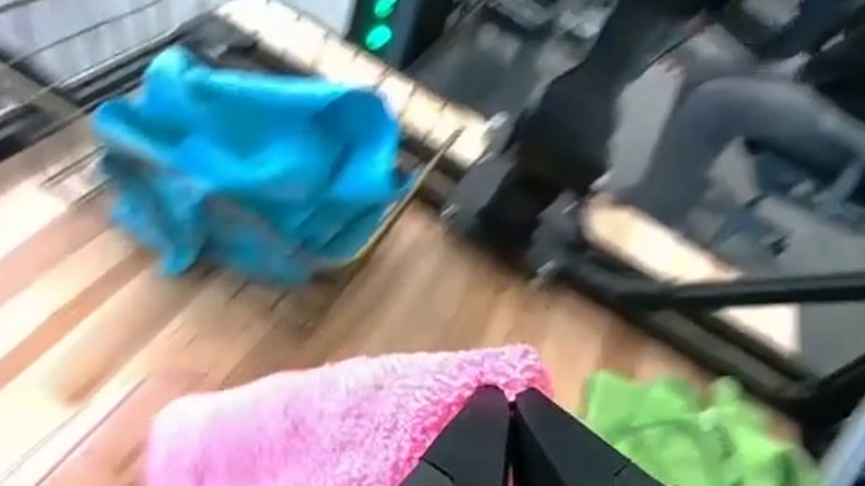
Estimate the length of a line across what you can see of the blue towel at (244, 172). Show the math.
True size: about 14.3 cm
Edges: (224, 265), (266, 74)
Apparent size = sqrt((266 - 224)^2 + (265 - 74)^2) = 196 px
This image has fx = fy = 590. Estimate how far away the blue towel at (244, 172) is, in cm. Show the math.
Distance from the camera = focal length * true size / apparent size = 590 * 14.3 / 196 = 43.0 cm
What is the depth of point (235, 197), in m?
0.400
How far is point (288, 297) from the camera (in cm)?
46.6
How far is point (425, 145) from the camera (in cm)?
61.5
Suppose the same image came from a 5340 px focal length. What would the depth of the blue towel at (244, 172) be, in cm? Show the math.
Distance from the camera = focal length * true size / apparent size = 5340 * 14.3 / 196 = 389.6 cm
